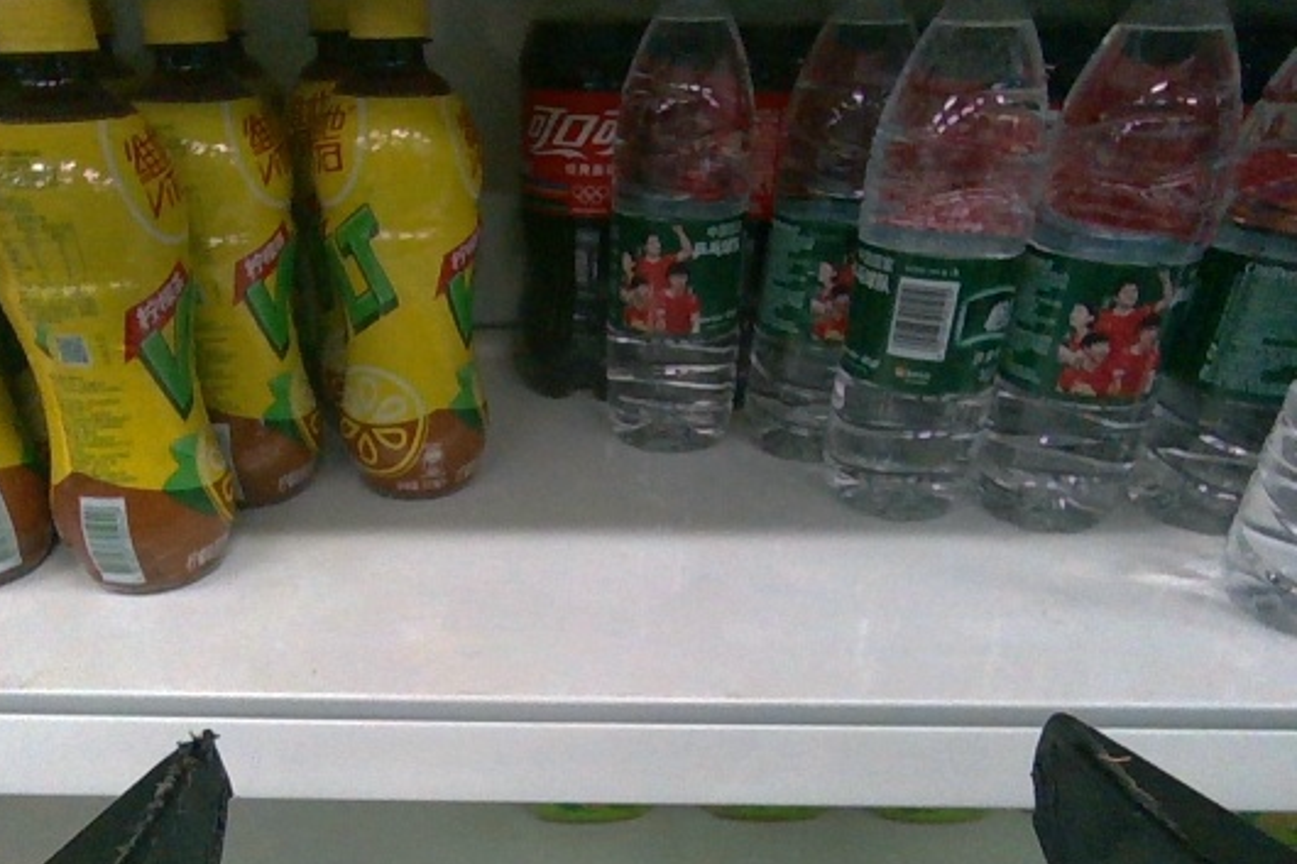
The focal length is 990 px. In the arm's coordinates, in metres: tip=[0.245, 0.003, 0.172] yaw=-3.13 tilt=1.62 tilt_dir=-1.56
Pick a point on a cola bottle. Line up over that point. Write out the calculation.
Cola bottle: pixel (571, 192)
Going straight down, the gripper lands: below the image
Offset right in the image ≈ 0.011 m
Offset up in the image ≈ 0.442 m
Image right, in the arm's axes = (cos(yaw), sin(yaw)) = (cos(-3.13), sin(-3.13)) = (-1.000, -0.012)
Image up, in the arm's axes = (-sin(yaw), cos(yaw)) = (0.012, -1.000)
Move = offset right * image right + offset up * image up = 0.011 * (-1.000, -0.012) + 0.442 * (0.012, -1.000) = (-0.006, -0.442) m
Target = tip + move = (0.245, 0.003) + (-0.006, -0.442) = (0.239, -0.439) m
Length of the move = sqrt((-0.006)^2 + (-0.442)^2) = 0.442 m
Lined up before the move (within 0.02 m)? 0.442 >= 0.02, so no
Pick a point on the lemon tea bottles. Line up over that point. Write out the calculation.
Lemon tea bottles: pixel (101, 319)
Going straight down, the gripper lands: below the image
Offset right in the image ≈ -0.151 m
Offset up in the image ≈ 0.248 m
Image right, in the arm's axes = (cos(yaw), sin(yaw)) = (cos(-3.13), sin(-3.13)) = (-1.000, -0.012)
Image up, in the arm's axes = (-sin(yaw), cos(yaw)) = (0.012, -1.000)
Move = offset right * image right + offset up * image up = -0.151 * (-1.000, -0.012) + 0.248 * (0.012, -1.000) = (0.154, -0.246) m
Target = tip + move = (0.245, 0.003) + (0.154, -0.246) = (0.399, -0.243) m
Length of the move = sqrt(0.154^2 + (-0.246)^2) = 0.290 m
Lined up before the move (within 0.02 m)? 0.290 >= 0.02, so no
